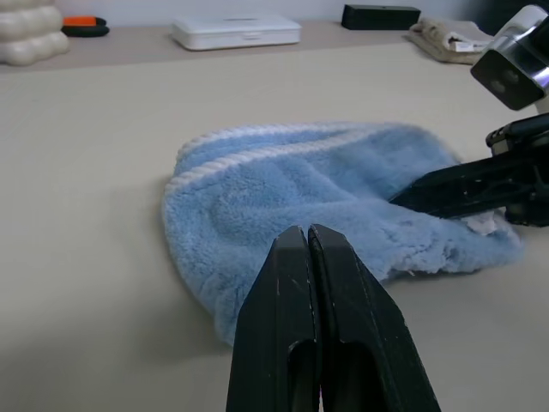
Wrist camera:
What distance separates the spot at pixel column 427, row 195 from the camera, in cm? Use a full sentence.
Seen from the camera, the spot at pixel column 427, row 195 lies at a depth of 18.8 centimeters.
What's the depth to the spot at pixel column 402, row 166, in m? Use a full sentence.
The z-distance from the camera to the spot at pixel column 402, row 166 is 0.200 meters.
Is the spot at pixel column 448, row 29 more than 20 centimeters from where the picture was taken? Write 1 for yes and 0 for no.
1
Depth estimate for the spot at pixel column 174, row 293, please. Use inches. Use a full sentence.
The camera is separated from the spot at pixel column 174, row 293 by 6.1 inches.
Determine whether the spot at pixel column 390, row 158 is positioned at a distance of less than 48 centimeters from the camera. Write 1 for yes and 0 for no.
1
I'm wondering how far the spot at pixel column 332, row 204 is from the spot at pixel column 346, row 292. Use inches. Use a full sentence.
The spot at pixel column 346, row 292 and the spot at pixel column 332, row 204 are 4.1 inches apart.
